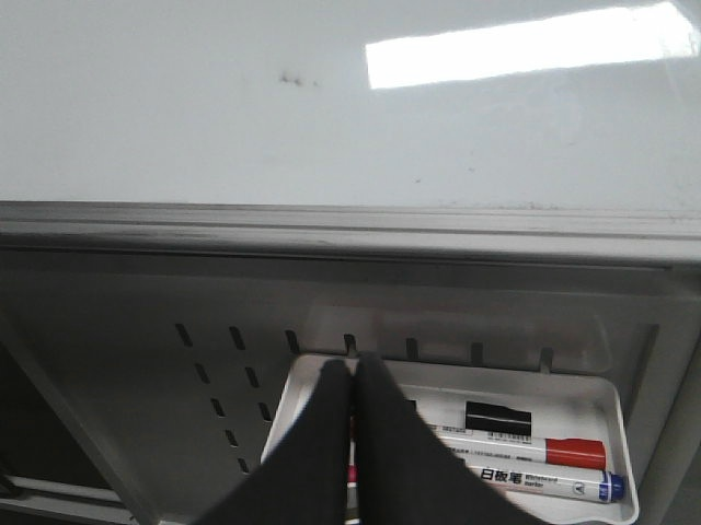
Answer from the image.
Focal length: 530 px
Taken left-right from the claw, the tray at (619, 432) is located 15 cm right.
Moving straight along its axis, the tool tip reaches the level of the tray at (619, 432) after 15 cm.
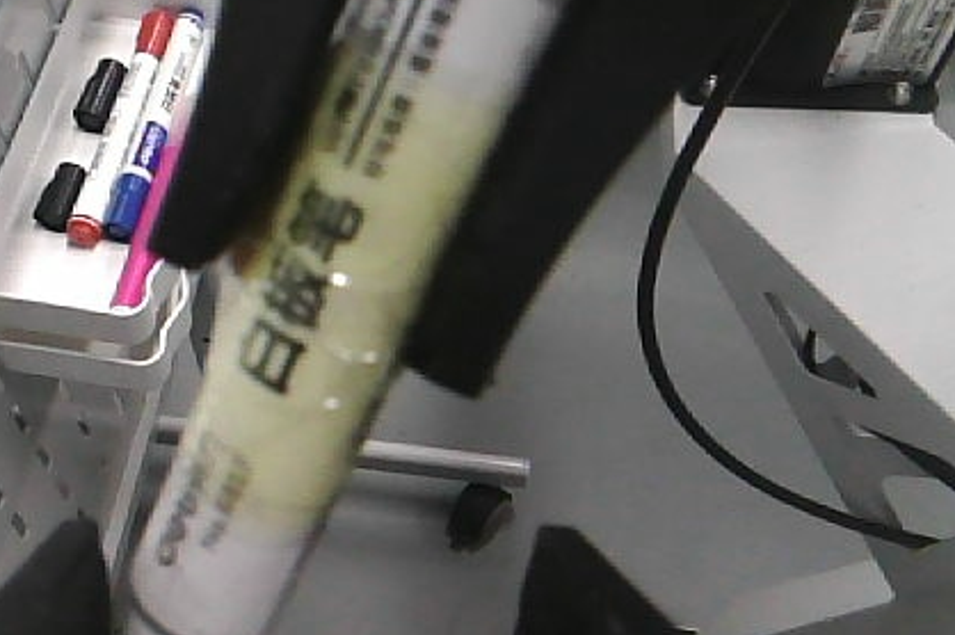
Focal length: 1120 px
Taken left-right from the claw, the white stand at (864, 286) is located 22 cm right.
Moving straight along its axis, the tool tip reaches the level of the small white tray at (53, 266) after 39 cm.
